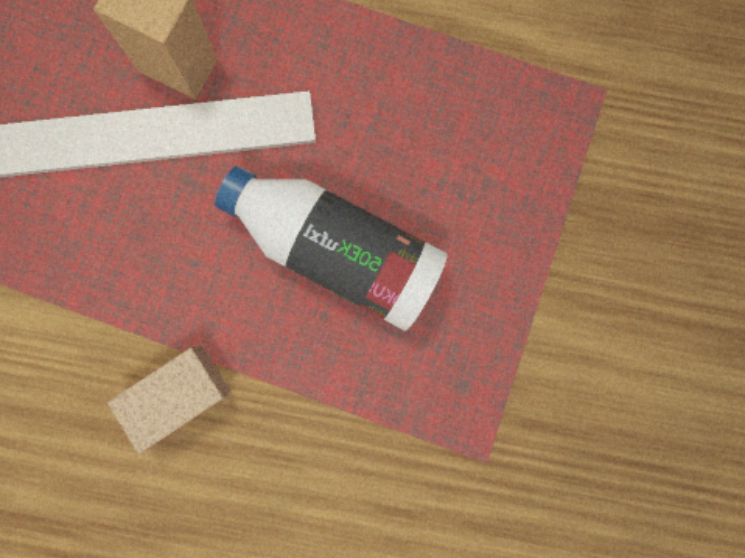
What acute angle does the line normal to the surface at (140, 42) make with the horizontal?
0°
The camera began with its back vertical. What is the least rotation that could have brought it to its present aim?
83°
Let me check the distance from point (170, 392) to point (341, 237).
13.9 centimeters
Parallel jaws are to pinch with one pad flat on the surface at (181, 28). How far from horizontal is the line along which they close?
1°
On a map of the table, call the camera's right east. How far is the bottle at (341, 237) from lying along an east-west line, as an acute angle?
28°
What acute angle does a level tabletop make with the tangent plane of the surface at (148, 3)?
0°
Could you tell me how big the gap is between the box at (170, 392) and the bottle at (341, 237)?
7.2 centimeters
